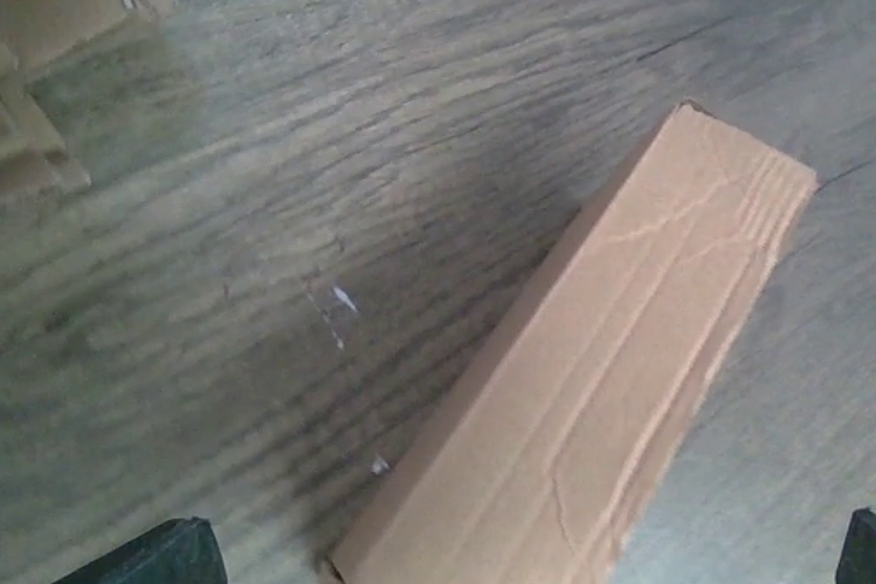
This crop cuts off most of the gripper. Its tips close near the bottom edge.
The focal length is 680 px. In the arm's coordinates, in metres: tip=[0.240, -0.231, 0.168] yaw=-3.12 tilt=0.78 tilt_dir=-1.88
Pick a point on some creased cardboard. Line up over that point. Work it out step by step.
Creased cardboard: pixel (476, 562)
Where the gripper would land: (442, 541)
Offset right in the image ≈ 0.008 m
Offset up in the image ≈ -0.004 m
Image right, in the arm's axes = (cos(yaw), sin(yaw)) = (cos(-3.12), sin(-3.12)) = (-1.000, -0.022)
Image up, in the arm's axes = (-sin(yaw), cos(yaw)) = (0.022, -1.000)
Move = offset right × image right + offset up × image up = 0.008 × (-1.000, -0.022) + (-0.004) × (0.022, -1.000) = (-0.008, 0.004) m
New position = tip + move = (0.240, -0.231) + (-0.008, 0.004) = (0.232, -0.227) m
Distance to move = √((-0.008)² + 0.004²) = 0.009 m
Lined up already (within 0.02 m)? 0.009 < 0.02, so yes
